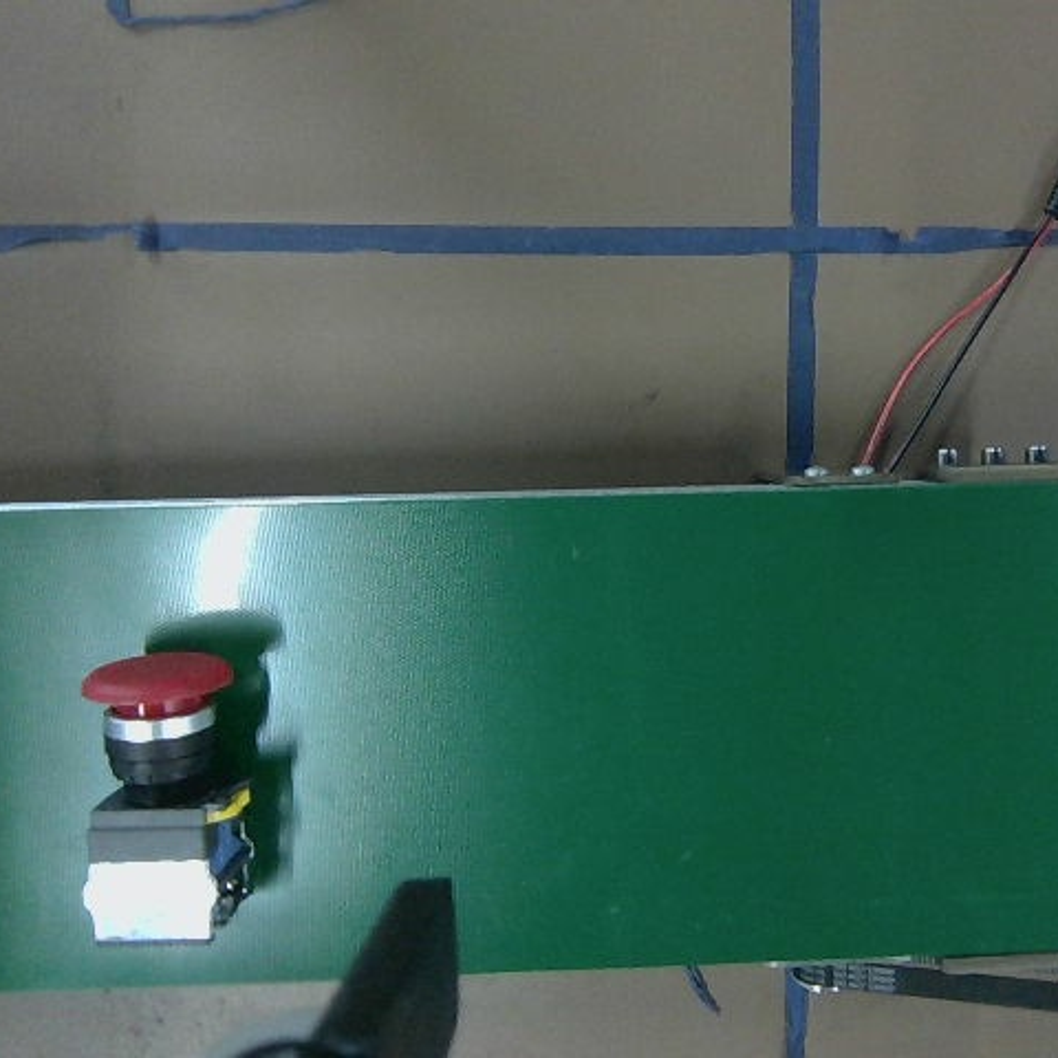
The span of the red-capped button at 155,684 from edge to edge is 1.9 cm.
